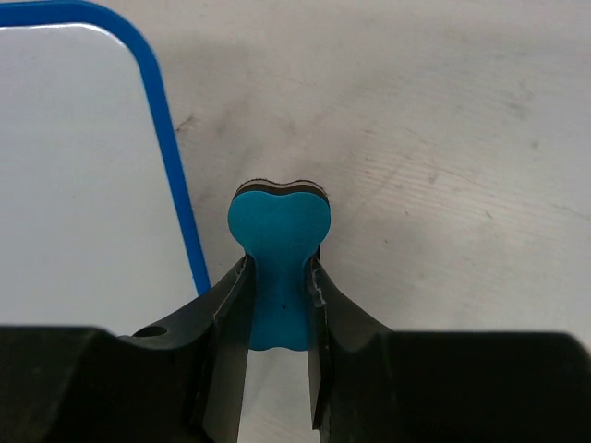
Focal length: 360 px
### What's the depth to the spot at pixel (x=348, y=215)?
Maybe 18.9cm.

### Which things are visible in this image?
A teal eraser, a blue-edged whiteboard, a pale tabletop and two black gripper fingers are visible.

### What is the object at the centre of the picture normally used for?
Wiping marks off a board

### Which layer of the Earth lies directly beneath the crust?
The mantle

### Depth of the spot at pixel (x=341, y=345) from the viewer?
Somewhere near 6.5cm.

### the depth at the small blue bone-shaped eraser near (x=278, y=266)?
It's 14.1cm away.

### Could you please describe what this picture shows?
A black gripper holds a teal, bone-shaped eraser above a pale, mottled surface, beside a white board with a blue border.

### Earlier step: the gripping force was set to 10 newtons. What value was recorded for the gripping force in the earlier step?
The gripping force was set to 10 newtons.

